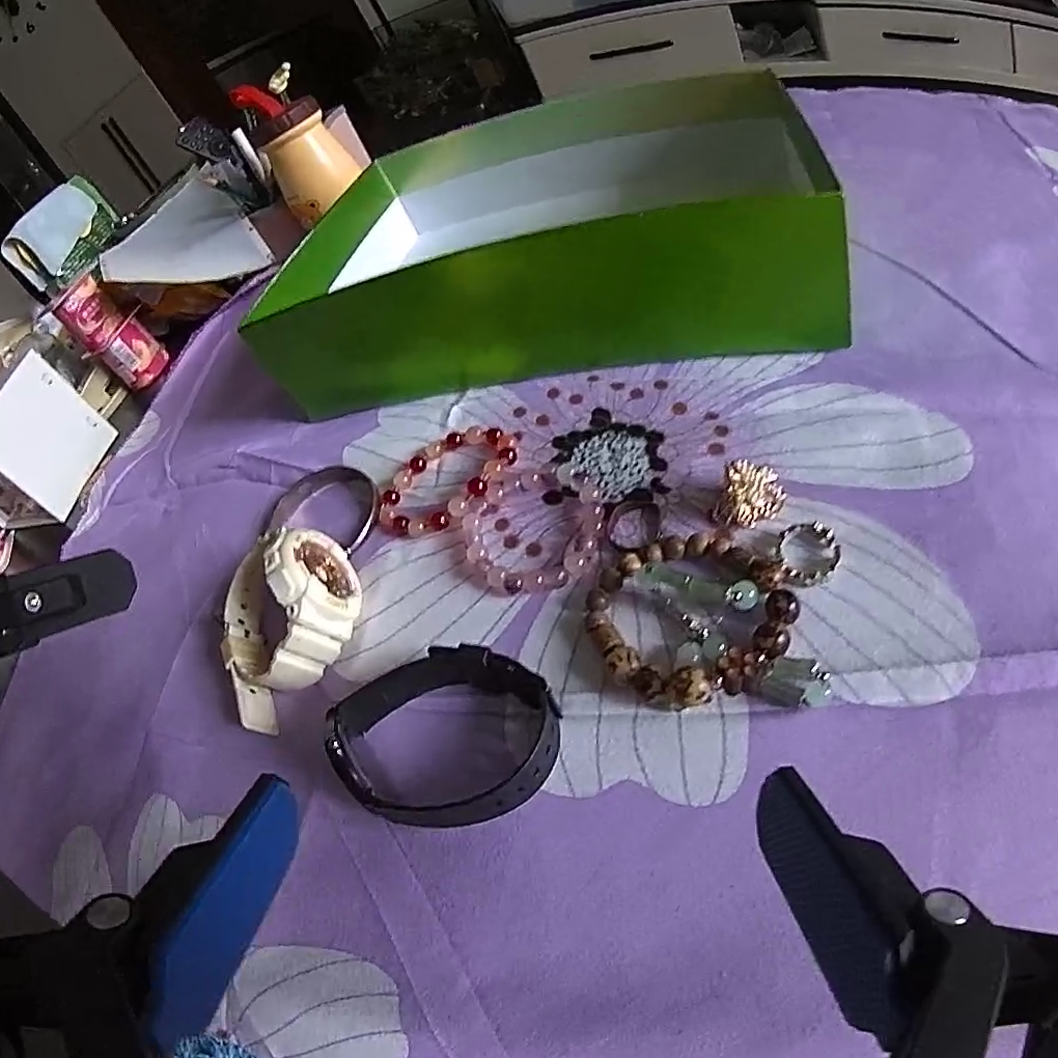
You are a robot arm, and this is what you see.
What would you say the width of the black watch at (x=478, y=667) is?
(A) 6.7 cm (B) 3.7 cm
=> (A)
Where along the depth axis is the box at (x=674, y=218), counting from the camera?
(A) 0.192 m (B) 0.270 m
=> (A)
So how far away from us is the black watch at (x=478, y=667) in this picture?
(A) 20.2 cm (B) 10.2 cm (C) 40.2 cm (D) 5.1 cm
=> (A)
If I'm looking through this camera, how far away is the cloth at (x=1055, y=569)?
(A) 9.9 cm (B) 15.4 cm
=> (B)
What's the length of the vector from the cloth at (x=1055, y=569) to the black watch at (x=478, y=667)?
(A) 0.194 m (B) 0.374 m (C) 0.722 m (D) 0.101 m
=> (A)
